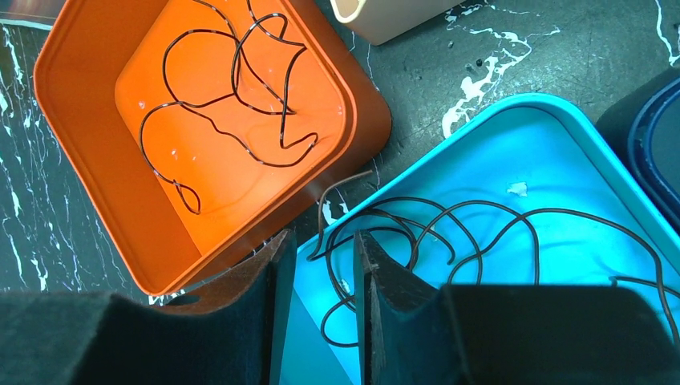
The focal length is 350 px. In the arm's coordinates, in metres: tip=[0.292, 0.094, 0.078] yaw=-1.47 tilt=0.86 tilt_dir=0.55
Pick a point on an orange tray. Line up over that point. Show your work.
Orange tray: pixel (100, 87)
Spot straight below the gripper: (369, 216)
Gap right in the picture ≈ -0.225 m
Gap up in the picture ≈ 0.089 m
Picture right, in the arm's axes = (cos(yaw), sin(yaw)) = (cos(-1.47), sin(-1.47)) = (0.101, -0.995)
Picture up, in the arm's axes = (-sin(yaw), cos(yaw)) = (0.995, 0.101)
Move = gap right × picture right + gap up × picture up = -0.225 × (0.101, -0.995) + 0.089 × (0.995, 0.101) = (0.066, 0.233) m
Target = tip + move = (0.292, 0.094) + (0.066, 0.233) = (0.358, 0.327) m
Distance to move = √(0.066² + 0.233²) = 0.242 m
Lined up to begin with (within 0.02 m)? 0.242 ≥ 0.02, so no
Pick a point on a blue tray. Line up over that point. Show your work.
Blue tray: pixel (532, 143)
Spot straight below the gripper: (369, 216)
Gap right in the picture ≈ 0.080 m
Gap up in the picture ≈ 0.040 m
Picture right, in the arm's axes = (cos(yaw), sin(yaw)) = (cos(-1.47), sin(-1.47)) = (0.101, -0.995)
Picture up, in the arm's axes = (-sin(yaw), cos(yaw)) = (0.995, 0.101)
Move = gap right × picture right + gap up × picture up = 0.080 × (0.101, -0.995) + 0.040 × (0.995, 0.101) = (0.048, -0.076) m
Target = tip + move = (0.292, 0.094) + (0.048, -0.076) = (0.340, 0.018) m
Distance to move = √(0.048² + (-0.076)²) = 0.090 m
Lined up to begin with (within 0.02 m)? 0.090 ≥ 0.02, so no
